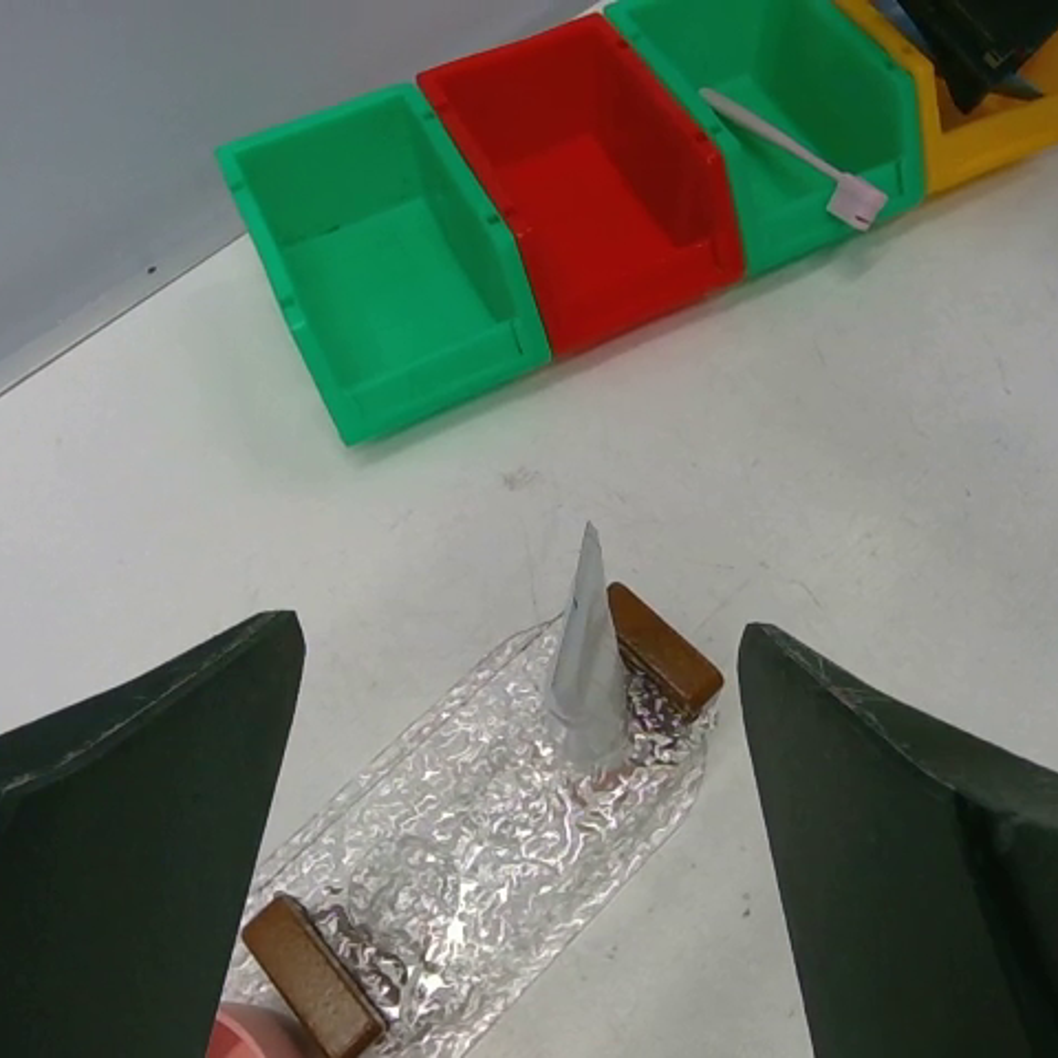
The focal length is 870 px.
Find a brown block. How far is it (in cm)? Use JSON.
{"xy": [287, 946], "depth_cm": 29.9}
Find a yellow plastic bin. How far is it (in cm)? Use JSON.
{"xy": [981, 142], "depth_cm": 49.2}
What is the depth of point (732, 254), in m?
0.473
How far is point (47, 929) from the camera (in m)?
0.076
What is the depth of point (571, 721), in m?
0.261
